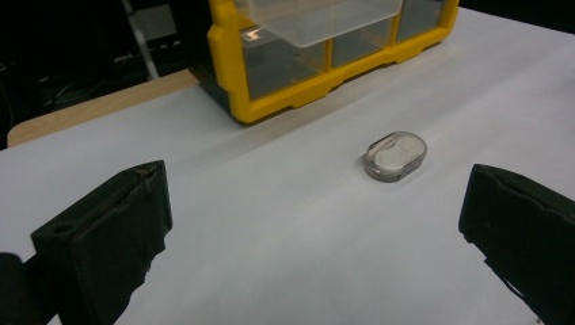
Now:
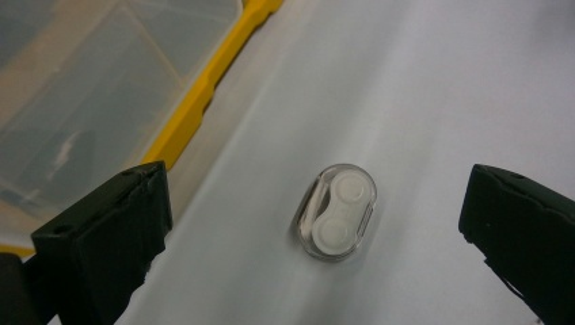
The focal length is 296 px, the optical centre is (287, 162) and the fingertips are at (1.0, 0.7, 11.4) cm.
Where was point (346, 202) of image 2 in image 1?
[404, 150]
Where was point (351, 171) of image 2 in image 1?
[415, 138]
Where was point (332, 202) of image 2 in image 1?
[395, 147]
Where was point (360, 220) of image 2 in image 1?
[409, 161]
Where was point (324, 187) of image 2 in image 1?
[394, 139]
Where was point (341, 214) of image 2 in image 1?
[398, 153]
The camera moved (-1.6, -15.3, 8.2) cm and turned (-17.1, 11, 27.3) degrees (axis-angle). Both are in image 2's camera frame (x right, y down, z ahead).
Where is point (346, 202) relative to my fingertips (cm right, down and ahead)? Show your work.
Match in image 1: (404, 150)
Lens distortion: small
Corrected for the turn = (404, 150) rotated by (17.1, -11, -27.3) degrees = (311, 22)
Disparity in y = 22 - 202 = -180 px
Pixels from centre = 22 - 162 = -140 px
Depth = (focal length · move down - pixels from centre · move ahead) / disparity = (296 · (-15.3) - (-140) · 8.2) / (-180) = (-4528.8 - (-1148)) / (-180) = -3380.8 / (-180) = 18.8 cm
Right of the camera = (x - centre x) · depth / focal length = (346 - 287) · 18.8 / 296 = 3.7 cm
Down from the camera = (y - centre y) · depth / focal length = (202 - 162) · 18.8 / 296 = 2.5 cm
From the fingertips = (right, down, depth) - fingertips = (3.7, 2.5, 18.8) - (1.0, 0.7, 11.4) = (2.7, 1.8, 7.4) cm
Between the fingers? no
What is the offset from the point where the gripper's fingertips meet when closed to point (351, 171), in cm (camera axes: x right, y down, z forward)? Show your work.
Match in image 1: (415, 138)
Lens distortion: small
Corrected for the turn = (415, 138) rotated by (17.1, -11, -27.3) degrees = (316, 4)
Disparity in y = 4 - 171 = -167 px
Pixels from centre = 4 - 162 = -158 px
Depth = (focal length · move down - pixels from centre · move ahead) / disparity = (296 · (-15.3) - (-158) · 8.2) / (-167) = (-4528.8 - (-1295.6)) / (-167) = -3233.2 / (-167) = 19.4 cm
Right of the camera = (x - centre x) · depth / focal length = (351 - 287) · 19.4 / 296 = 4.2 cm
Down from the camera = (y - centre y) · depth / focal length = (171 - 162) · 19.4 / 296 = 0.6 cm
From the fingertips = (right, down, depth) - fingertips = (4.2, 0.6, 19.4) - (1.0, 0.7, 11.4) = (3.2, -0.1, 8.0) cm
Between the fingers? no
